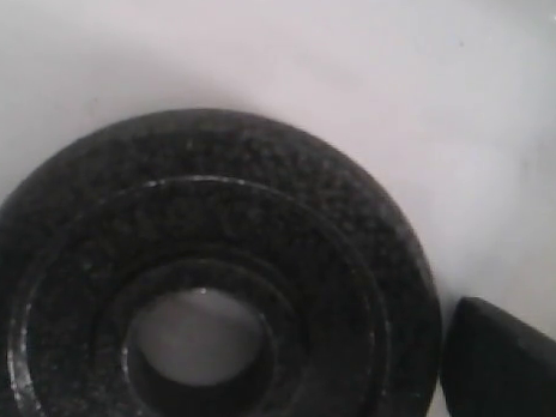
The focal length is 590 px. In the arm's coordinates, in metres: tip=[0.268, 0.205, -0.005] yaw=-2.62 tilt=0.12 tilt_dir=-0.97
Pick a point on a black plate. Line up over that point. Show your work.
Black plate: at (205, 233)
Spot straight below the gripper: (211, 340)
Error right in the picture ~ -0.002 m
Error up in the picture ~ 0.027 m
Picture right, in the arm's axes = (cos(yaw), sin(yaw)) = (cos(-2.62), sin(-2.62)) = (-0.867, -0.498)
Picture up, in the arm's axes = (-sin(yaw), cos(yaw)) = (0.498, -0.867)
Move = error right * picture right + error up * picture up = -0.002 * (-0.867, -0.498) + 0.027 * (0.498, -0.867) = (0.015, -0.022) m
Goal = tip + move = (0.268, 0.205) + (0.015, -0.022) = (0.283, 0.183) m
Distance to move = sqrt(0.015**2 + (-0.022)**2) = 0.027 m
Lined up before the move (within 0.02 m)? 0.027 >= 0.02, so no
